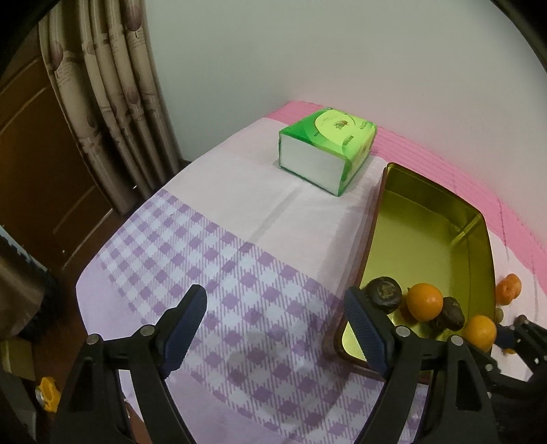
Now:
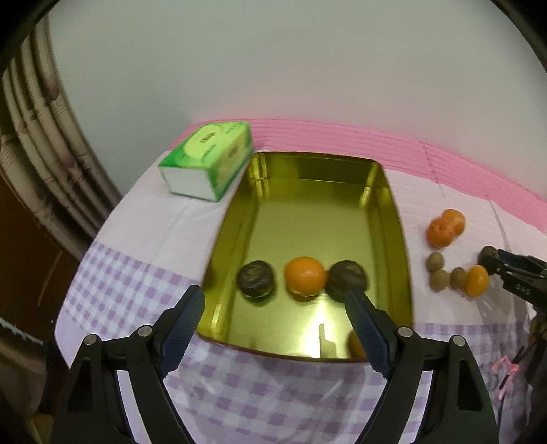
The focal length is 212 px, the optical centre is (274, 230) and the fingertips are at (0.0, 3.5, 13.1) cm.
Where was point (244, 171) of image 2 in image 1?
[380, 178]
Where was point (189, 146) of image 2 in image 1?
[320, 125]
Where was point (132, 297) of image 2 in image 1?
[216, 277]
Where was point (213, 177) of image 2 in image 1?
[347, 171]
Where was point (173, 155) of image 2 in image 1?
[302, 129]
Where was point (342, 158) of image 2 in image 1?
[458, 200]
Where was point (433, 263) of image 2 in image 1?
[496, 317]
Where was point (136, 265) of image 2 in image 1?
[227, 239]
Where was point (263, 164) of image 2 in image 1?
[390, 175]
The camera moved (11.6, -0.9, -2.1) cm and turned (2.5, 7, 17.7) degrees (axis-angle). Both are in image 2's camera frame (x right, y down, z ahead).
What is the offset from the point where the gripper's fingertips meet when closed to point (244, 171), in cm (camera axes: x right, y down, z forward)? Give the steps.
Match in image 1: (380, 178)
Lens distortion: too large to triangulate
Estimated depth ≈ 26.0 cm
Right of the camera ≈ -3.7 cm
Down from the camera ≈ -7.5 cm
Offset = (right, down, depth) − fingertips = (-3.7, -7.5, 26.0) − (0.0, 3.5, 13.1) = (-3.7, -11.0, 12.9) cm
Between the fingers? no
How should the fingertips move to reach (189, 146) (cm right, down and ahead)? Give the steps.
Match in image 1: (320, 125)
Lens distortion: too large to triangulate
Estimated depth ≈ 28.4 cm
Right of the camera ≈ -12.8 cm
Down from the camera ≈ -12.8 cm
Offset = (right, down, depth) − fingertips = (-12.8, -12.8, 28.4) − (0.0, 3.5, 13.1) = (-12.8, -16.3, 15.3) cm
Between the fingers? no
